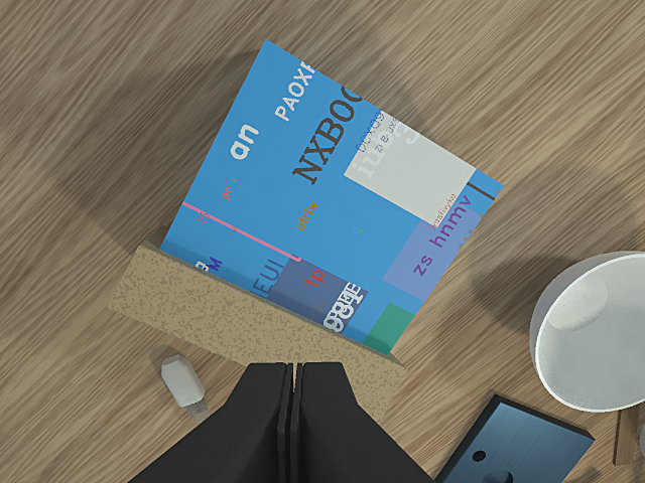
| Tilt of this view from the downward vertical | 20° |
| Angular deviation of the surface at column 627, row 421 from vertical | 90° |
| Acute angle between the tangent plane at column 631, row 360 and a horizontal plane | 57° |
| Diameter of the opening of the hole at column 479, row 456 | 1.0 cm |
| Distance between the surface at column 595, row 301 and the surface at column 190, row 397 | 27.1 cm |
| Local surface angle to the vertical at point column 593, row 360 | 39° |
